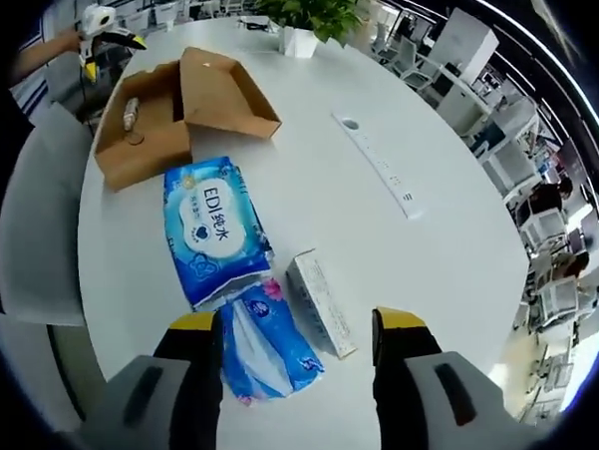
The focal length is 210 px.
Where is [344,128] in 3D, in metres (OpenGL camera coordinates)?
(0.102, 0.217, -0.431)

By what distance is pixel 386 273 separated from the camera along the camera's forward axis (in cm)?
29.6

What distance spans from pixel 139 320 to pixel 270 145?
0.354 m

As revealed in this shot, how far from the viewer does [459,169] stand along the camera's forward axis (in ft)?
1.640

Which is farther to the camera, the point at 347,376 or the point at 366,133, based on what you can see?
the point at 366,133

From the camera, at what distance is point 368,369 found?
0.226 m

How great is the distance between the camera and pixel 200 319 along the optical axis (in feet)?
0.302

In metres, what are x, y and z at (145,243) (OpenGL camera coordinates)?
(-0.218, -0.028, -0.238)

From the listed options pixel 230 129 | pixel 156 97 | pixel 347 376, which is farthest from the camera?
pixel 156 97

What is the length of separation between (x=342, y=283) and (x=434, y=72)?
14.172 ft

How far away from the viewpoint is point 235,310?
0.187 m

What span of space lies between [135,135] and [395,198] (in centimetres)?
54.5

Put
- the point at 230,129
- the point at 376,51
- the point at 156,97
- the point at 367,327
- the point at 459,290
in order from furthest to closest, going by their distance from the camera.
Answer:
the point at 376,51
the point at 156,97
the point at 459,290
the point at 230,129
the point at 367,327

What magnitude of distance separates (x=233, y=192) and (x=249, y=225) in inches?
2.08

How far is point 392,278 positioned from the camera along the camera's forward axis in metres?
0.294

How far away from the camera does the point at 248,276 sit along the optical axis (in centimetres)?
21.6

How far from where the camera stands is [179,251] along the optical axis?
0.715 ft

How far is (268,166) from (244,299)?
22.4 centimetres

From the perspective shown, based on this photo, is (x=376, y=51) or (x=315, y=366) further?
(x=376, y=51)

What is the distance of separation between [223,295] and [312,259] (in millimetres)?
101

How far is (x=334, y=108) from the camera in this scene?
46.4 cm

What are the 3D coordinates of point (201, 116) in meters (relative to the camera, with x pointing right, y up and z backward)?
(-0.132, 0.146, -0.235)

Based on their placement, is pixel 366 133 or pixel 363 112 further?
pixel 363 112
